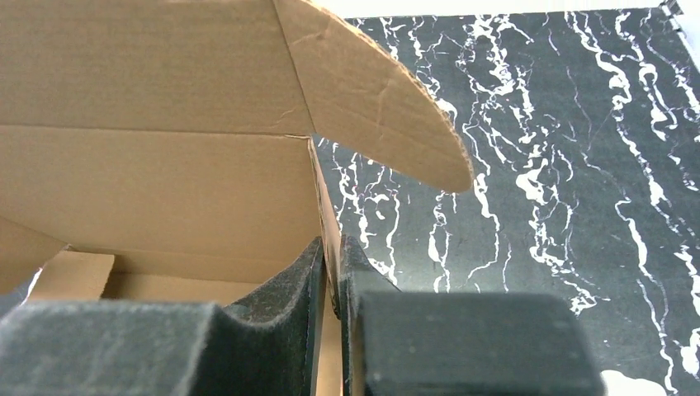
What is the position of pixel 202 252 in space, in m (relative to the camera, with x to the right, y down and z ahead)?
(-0.114, 0.039, 0.275)

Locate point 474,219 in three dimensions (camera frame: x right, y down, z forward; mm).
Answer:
(126, 18, 366)

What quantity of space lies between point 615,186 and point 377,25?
0.37 m

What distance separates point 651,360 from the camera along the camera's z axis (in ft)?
0.97

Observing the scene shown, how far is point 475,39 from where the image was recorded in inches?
19.33

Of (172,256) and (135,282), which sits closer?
(172,256)

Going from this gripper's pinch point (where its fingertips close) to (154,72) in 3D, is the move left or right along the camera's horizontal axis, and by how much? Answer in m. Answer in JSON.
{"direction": "left", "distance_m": 0.056}

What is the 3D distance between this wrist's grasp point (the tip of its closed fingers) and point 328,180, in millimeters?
254

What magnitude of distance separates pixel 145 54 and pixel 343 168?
300mm

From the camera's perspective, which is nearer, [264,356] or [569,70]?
[264,356]

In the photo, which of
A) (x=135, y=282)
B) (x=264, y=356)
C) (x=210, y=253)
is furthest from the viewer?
(x=135, y=282)

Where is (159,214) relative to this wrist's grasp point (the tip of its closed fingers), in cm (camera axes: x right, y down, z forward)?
(-11.1, -0.9, 7.1)

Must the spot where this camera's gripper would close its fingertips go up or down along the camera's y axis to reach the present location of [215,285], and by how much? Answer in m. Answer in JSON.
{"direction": "down", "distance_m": 0.060}

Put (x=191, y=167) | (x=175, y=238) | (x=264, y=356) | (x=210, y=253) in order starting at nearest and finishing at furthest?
(x=264, y=356), (x=191, y=167), (x=175, y=238), (x=210, y=253)

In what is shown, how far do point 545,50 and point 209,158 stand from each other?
485 mm

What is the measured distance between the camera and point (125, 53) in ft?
0.36

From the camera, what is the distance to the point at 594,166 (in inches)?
15.21

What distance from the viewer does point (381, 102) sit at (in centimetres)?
10.6

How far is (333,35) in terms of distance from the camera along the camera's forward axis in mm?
95

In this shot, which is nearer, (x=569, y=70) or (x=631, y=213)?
(x=631, y=213)

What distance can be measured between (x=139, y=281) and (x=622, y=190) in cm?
49.3

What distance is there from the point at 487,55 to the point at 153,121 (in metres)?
0.46

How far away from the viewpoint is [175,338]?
0.104 ft

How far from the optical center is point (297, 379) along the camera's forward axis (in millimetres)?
78

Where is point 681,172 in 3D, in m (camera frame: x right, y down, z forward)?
(0.352, -0.031, 0.376)

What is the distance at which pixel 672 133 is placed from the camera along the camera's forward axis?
400mm

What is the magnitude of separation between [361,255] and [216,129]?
75 millimetres
